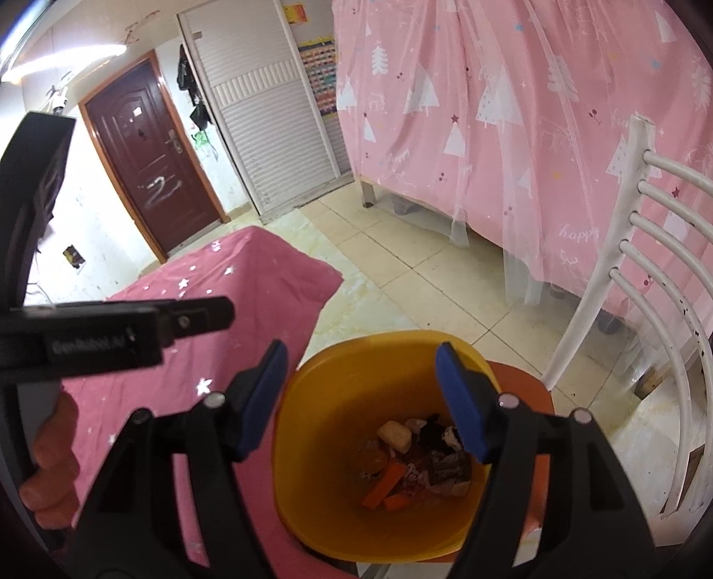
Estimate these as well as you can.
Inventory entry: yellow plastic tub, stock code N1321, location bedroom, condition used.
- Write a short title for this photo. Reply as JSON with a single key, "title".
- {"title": "Gripper Over a Yellow Tub in a Room with Pink Fabrics"}
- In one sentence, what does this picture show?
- It shows a hand-held gripper above a yellow container holding small mixed items, in a tiled room with pink fabrics and a dark door.
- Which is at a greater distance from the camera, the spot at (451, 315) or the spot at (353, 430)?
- the spot at (451, 315)
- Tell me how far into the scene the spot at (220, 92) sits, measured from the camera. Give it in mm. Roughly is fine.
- about 1439 millimeters
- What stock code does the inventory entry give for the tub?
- N1321
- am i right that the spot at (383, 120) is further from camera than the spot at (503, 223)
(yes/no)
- yes
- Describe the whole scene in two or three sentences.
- A hand-held gripper with blue-padded jaws is positioned over a yellow tub with some assorted small items or scraps at the bottom. Around it are a pink cloth with white stars, a white metal frame with curved bars, and a pink curtain printed with white trees. In the background, a tiled floor leads to a dark reddish-brown door and a pale slatted panel.
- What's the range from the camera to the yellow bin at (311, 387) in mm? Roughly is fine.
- about 281 millimeters
